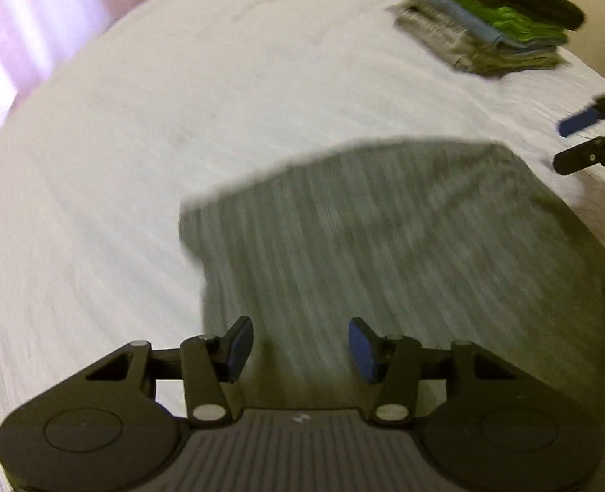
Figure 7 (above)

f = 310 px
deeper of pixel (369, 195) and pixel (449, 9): Pixel (449, 9).
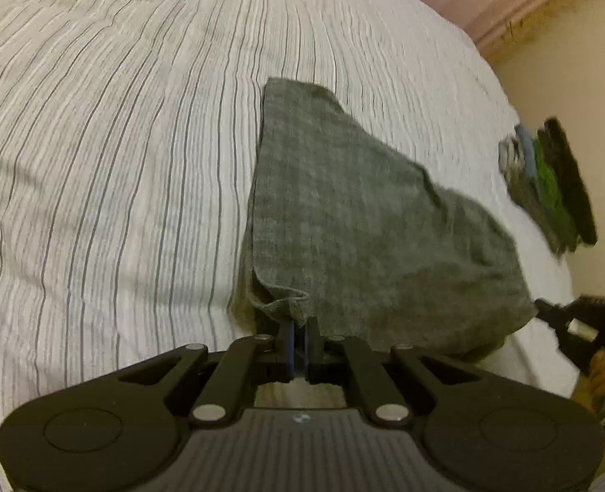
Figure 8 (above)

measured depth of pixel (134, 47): 0.24 m.
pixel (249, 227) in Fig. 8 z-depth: 0.24 m.
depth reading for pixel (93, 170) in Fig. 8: 0.18 m.
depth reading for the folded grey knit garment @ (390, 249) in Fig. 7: 0.24 m.
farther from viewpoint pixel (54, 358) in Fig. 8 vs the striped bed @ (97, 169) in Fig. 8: The striped bed @ (97, 169) in Fig. 8.
